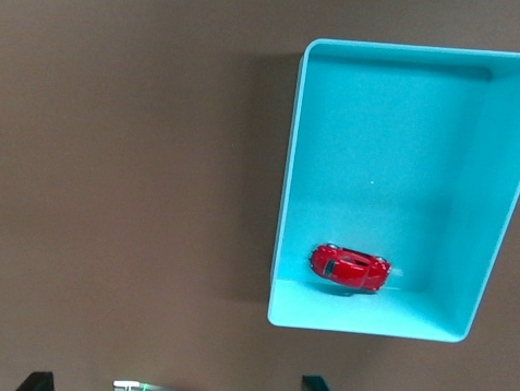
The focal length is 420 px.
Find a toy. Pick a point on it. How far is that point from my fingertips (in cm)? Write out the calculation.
Where the fingertips would meet: at (180, 384), depth ~ 16.4 cm
Toy: at (357, 270), depth ~ 54.3 cm
Forward = object depth - fingertip depth = 54.3 - 16.4 = 37.9 cm
Right of the fingertips ~ 20.2 cm
Down from the fingertips ~ -0.9 cm
Distance = sqrt(forward**2 + right**2 + down**2) = sqrt(37.9**2 + 20.2**2 + (-0.9)**2) = 43.0 cm
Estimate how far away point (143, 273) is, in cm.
60.7
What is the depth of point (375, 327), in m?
0.498
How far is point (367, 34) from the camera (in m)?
0.481
